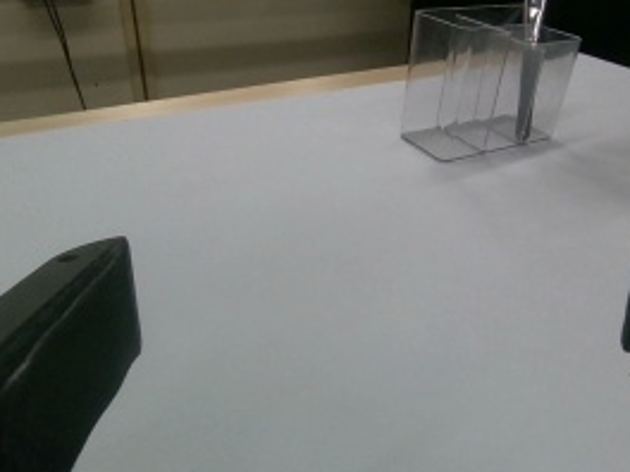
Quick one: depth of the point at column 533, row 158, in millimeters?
approximately 406 millimeters
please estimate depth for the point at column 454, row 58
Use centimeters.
approximately 35.6 centimeters
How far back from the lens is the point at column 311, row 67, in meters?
approximately 1.747 meters
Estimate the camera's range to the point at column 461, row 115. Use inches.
approximately 14.6 inches
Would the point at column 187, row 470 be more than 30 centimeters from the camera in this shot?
no
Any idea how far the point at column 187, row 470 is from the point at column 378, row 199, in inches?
approximately 8.4 inches
